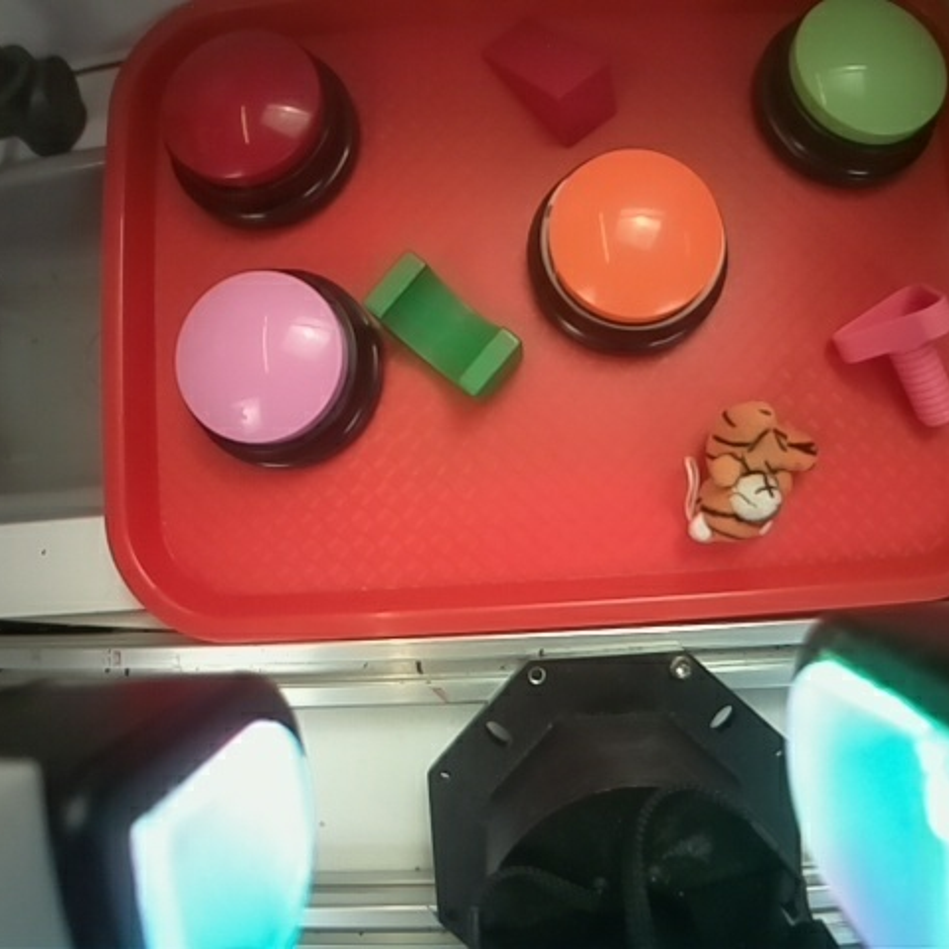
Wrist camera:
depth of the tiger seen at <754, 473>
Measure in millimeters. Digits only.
262
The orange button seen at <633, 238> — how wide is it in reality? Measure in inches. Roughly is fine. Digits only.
3
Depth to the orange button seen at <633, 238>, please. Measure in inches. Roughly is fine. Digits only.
10
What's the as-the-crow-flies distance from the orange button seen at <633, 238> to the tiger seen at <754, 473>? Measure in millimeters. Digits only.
106
